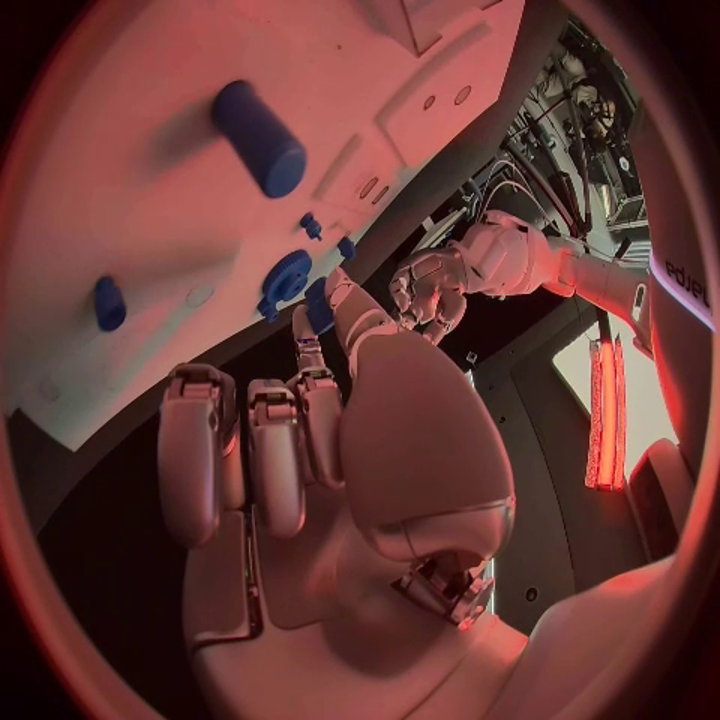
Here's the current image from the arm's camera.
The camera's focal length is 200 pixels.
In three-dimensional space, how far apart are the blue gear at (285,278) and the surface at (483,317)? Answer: 110.3in
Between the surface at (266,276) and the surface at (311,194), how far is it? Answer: 3.2in
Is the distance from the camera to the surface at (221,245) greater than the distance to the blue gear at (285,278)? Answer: No
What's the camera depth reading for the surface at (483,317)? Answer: 91.7in
